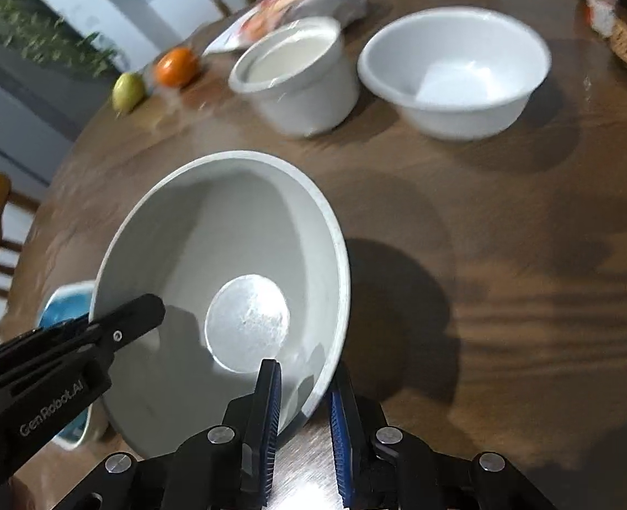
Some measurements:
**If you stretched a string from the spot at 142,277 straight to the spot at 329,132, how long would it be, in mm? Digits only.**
163

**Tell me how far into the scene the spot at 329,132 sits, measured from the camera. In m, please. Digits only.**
0.241

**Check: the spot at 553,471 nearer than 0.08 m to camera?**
no

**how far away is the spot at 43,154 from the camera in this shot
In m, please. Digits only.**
1.070

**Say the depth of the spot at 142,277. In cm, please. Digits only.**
17.2

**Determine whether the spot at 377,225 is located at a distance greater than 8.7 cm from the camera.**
yes

